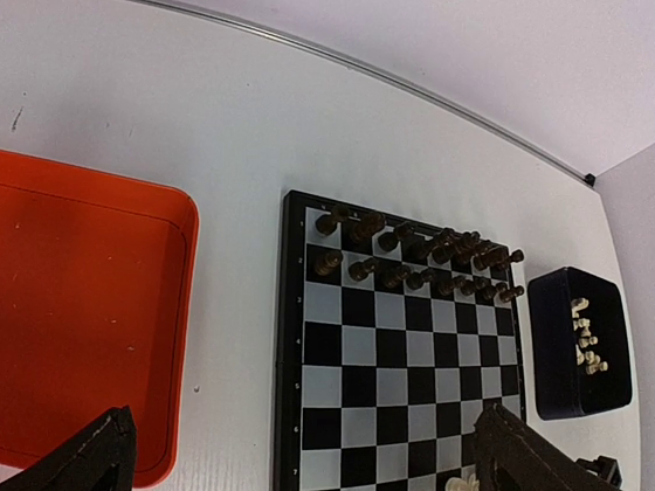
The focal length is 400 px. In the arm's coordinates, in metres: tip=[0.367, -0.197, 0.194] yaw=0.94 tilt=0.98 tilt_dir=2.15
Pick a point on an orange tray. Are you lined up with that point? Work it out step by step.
Orange tray: at (68, 258)
Where the gripper would land, going straight down: (180, 413)
Gap right in the picture ≈ -0.092 m
Gap up in the picture ≈ 0.097 m
Picture right, in the arm's axes = (cos(yaw), sin(yaw)) = (cos(0.94), sin(0.94)) = (0.590, 0.808)
Picture up, in the arm's axes = (-sin(yaw), cos(yaw)) = (-0.808, 0.590)
Move = gap right × picture right + gap up × picture up = -0.092 × (0.590, 0.808) + 0.097 × (-0.808, 0.590) = (-0.133, -0.017) m
New position = tip + move = (0.367, -0.197) + (-0.133, -0.017) = (0.234, -0.214) m
Length of the move = √((-0.133)² + (-0.017)²) = 0.134 m
Lined up (within 0.02 m)? 0.134 ≥ 0.02, so no
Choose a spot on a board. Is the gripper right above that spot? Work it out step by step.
Board: at (388, 373)
Where the gripper would land, going straight down: (180, 413)
Gap right in the picture ≈ 0.159 m
Gap up in the picture ≈ 0.035 m
Picture right, in the arm's axes = (cos(yaw), sin(yaw)) = (cos(0.94), sin(0.94)) = (0.590, 0.808)
Picture up, in the arm's axes = (-sin(yaw), cos(yaw)) = (-0.808, 0.590)
Move = gap right × picture right + gap up × picture up = 0.159 × (0.590, 0.808) + 0.035 × (-0.808, 0.590) = (0.066, 0.149) m
New position = tip + move = (0.367, -0.197) + (0.066, 0.149) = (0.433, -0.048) m
Length of the move = √(0.066² + 0.149²) = 0.163 m
Lined up (within 0.02 m)? 0.163 ≥ 0.02, so no
